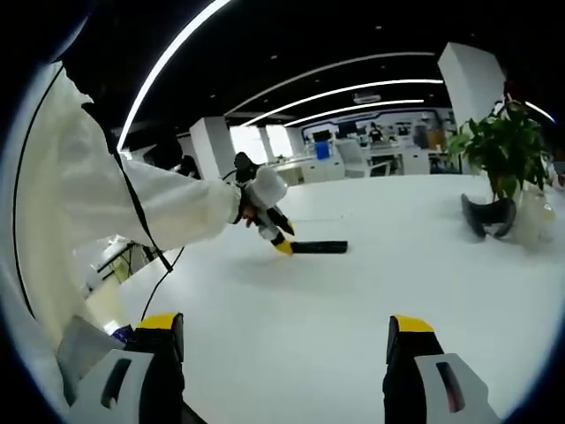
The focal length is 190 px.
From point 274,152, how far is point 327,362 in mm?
5111

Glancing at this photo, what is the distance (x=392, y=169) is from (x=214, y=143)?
10.907ft

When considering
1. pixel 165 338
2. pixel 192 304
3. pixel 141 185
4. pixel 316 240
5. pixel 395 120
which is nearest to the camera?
pixel 165 338

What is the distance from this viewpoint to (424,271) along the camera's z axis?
25.6cm

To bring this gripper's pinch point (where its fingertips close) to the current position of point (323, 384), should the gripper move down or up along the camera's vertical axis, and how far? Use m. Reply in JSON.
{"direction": "down", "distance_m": 0.124}

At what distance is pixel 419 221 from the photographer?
1.337 feet

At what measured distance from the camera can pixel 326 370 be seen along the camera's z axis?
0.170 metres

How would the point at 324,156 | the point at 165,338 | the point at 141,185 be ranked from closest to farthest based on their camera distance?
1. the point at 165,338
2. the point at 141,185
3. the point at 324,156

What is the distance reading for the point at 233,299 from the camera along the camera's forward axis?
342mm

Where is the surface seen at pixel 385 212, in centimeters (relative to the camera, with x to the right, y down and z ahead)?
(31.4, -4.5, 51.5)

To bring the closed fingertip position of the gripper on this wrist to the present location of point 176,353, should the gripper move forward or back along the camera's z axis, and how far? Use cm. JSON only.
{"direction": "back", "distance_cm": 6.0}

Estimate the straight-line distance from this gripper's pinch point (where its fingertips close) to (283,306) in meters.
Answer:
0.185

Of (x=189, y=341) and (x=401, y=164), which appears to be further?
(x=401, y=164)

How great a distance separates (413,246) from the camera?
0.326 meters

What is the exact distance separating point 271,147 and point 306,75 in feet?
7.519

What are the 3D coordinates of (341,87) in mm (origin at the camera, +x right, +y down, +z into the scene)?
(1397, -3389, 3451)

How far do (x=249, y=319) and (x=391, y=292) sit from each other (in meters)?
0.237

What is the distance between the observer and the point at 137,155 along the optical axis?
9.057 ft

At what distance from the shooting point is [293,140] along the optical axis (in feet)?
16.211

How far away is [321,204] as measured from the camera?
2.433 feet

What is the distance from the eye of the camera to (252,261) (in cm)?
46.6

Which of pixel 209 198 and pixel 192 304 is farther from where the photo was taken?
pixel 192 304

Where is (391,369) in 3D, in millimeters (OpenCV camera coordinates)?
(52, 69, 59)

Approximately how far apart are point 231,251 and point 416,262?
493 millimetres

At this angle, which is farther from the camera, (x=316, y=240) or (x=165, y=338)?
(x=316, y=240)

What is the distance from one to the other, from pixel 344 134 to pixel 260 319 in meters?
5.386

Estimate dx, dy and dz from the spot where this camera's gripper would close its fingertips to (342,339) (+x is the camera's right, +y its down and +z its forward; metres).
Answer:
(0.066, 0.094, 0.078)
